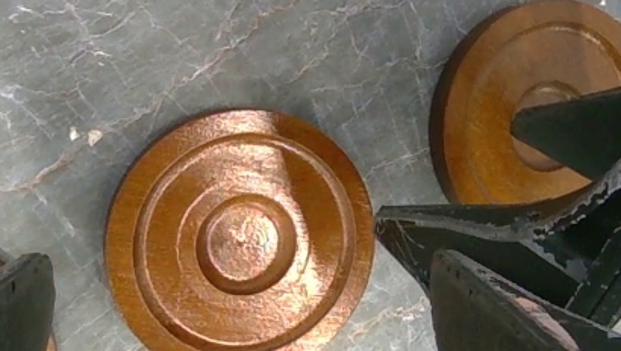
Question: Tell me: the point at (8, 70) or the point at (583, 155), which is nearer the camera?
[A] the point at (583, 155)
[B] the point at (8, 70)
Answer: [B] the point at (8, 70)

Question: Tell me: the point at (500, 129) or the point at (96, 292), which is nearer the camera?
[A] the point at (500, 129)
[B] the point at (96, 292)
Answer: [B] the point at (96, 292)

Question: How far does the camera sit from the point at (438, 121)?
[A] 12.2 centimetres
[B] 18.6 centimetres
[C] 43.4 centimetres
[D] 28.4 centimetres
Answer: [D] 28.4 centimetres

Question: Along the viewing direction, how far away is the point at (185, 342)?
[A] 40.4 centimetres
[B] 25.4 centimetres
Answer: [B] 25.4 centimetres

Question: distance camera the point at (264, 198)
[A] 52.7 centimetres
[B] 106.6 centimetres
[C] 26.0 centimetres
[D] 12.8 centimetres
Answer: [C] 26.0 centimetres

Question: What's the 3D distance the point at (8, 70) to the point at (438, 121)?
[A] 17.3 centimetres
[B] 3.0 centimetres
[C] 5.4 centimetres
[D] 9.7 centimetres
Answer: [A] 17.3 centimetres

